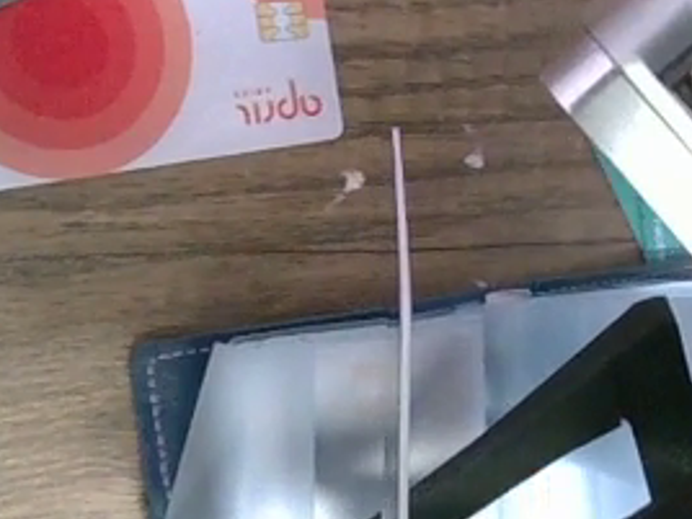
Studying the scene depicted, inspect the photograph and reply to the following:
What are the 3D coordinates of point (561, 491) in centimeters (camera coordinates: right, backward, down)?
(5.4, -25.0, 5.8)

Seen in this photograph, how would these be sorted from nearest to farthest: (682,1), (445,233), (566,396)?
(682,1) < (566,396) < (445,233)

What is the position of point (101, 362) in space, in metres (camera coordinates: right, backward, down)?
(-0.050, -0.212, 0.021)

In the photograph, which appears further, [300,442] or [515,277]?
[515,277]

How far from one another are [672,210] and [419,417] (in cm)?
11.6

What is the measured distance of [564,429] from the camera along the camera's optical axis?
193 mm

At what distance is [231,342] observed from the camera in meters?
0.21

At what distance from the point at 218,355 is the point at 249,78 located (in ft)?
0.20

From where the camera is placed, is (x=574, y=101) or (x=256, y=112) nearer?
(x=574, y=101)

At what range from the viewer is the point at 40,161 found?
206 millimetres

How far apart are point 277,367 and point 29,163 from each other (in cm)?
6.4

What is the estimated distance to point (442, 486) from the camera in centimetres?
19.8

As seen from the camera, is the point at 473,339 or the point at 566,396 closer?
the point at 566,396

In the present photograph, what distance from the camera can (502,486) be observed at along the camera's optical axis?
197 mm

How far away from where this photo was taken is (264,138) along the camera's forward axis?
0.736 ft

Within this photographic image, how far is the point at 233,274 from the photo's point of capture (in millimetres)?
223

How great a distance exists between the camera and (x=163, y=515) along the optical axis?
214mm

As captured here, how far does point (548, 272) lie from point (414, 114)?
0.05 m

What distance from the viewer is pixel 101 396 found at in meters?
0.21

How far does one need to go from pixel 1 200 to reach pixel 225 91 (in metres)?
0.05

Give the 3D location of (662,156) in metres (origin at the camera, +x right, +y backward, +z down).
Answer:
(0.041, -0.130, -0.013)

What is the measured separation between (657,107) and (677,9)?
0.041 ft

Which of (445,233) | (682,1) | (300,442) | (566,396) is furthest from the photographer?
(445,233)
